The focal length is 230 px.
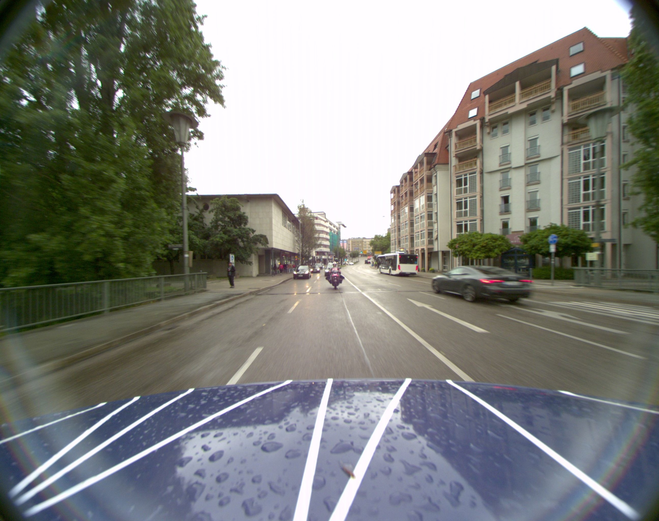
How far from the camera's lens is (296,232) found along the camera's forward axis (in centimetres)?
4580

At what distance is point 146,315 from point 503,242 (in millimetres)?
26778

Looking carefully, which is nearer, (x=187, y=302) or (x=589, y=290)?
(x=187, y=302)

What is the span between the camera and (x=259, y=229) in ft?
89.9

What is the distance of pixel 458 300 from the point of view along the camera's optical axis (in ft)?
32.0

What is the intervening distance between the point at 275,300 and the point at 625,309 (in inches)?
507

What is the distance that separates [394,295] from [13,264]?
14580 millimetres

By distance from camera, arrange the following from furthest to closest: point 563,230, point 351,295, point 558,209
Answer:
point 558,209, point 563,230, point 351,295

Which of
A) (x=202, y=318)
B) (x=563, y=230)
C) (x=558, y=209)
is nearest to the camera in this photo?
(x=202, y=318)

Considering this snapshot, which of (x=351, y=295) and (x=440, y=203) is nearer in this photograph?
(x=351, y=295)

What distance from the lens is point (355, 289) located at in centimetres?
1436

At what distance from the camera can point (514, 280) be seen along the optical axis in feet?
23.4

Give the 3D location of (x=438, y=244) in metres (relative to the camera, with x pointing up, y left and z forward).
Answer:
(2.74, -15.75, 33.87)

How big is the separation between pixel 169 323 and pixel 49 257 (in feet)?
17.5

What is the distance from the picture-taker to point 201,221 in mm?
26942

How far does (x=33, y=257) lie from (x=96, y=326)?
18.5 ft

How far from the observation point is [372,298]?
10375 mm

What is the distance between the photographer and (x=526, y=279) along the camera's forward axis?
6.99m

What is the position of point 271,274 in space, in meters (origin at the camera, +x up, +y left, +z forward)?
(-1.57, 8.36, 32.43)

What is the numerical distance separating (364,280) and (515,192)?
20010 millimetres

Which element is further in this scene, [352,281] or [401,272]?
[401,272]

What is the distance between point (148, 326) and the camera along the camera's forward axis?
20.1 feet

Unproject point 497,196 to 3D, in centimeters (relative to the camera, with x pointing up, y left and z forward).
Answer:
(758, -1914, 2656)
